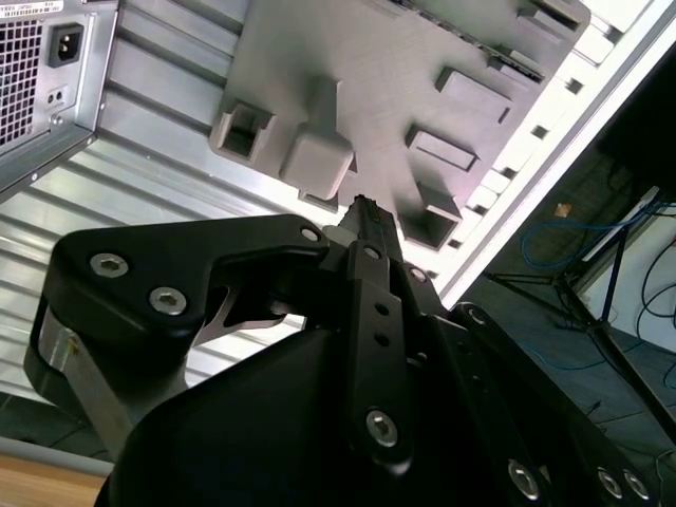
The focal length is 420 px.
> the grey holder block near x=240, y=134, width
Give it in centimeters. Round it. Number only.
3
